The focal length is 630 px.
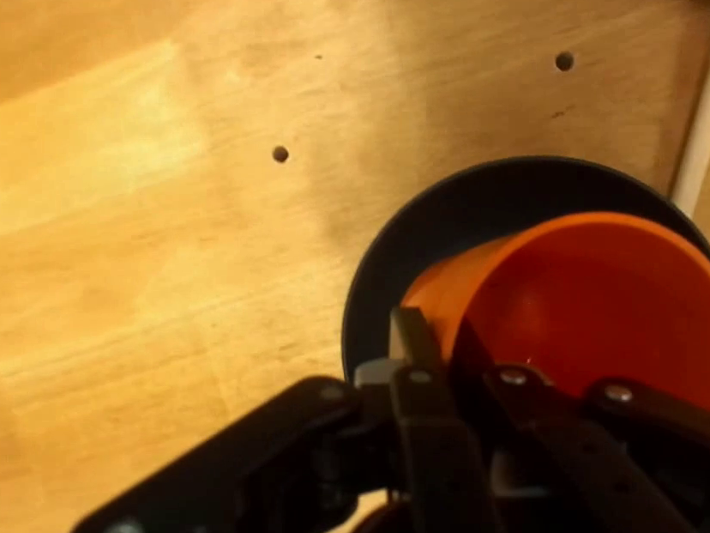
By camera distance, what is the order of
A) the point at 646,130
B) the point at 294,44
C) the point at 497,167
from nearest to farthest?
the point at 497,167 < the point at 646,130 < the point at 294,44

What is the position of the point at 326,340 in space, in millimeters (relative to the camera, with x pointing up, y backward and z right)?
(-44, -369, -17)

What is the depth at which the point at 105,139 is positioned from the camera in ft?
1.246

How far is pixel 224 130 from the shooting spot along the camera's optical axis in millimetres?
369

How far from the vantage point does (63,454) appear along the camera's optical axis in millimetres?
400

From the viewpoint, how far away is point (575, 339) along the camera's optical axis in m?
0.222

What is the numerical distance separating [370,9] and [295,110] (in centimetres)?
6.7

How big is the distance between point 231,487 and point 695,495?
0.078 m

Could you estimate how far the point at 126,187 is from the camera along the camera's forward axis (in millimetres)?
380

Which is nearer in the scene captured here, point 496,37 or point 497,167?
point 497,167

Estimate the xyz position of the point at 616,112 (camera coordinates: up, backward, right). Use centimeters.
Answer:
(8.0, -33.8, 13.5)

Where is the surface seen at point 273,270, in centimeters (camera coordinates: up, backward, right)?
(-0.3, -37.1, -4.8)

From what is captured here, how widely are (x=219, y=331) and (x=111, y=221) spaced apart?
9.7cm

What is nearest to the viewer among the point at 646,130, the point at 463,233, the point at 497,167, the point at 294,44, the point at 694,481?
the point at 694,481

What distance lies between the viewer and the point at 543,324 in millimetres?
232

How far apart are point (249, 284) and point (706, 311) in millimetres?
256

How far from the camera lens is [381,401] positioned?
0.418ft

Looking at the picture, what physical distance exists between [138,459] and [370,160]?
9.35 inches

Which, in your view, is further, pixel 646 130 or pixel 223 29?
pixel 223 29

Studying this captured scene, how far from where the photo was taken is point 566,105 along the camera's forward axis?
1.120 ft

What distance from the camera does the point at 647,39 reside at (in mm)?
334

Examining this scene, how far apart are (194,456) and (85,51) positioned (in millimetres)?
349

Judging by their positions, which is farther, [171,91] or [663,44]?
[171,91]
